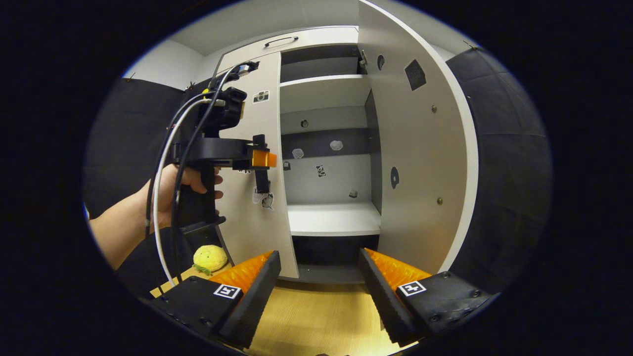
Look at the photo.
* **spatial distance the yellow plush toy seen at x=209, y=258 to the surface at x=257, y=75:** 71 cm.
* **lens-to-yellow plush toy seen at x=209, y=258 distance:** 43 cm.
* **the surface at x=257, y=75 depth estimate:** 29 cm.
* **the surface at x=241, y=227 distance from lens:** 37 cm.
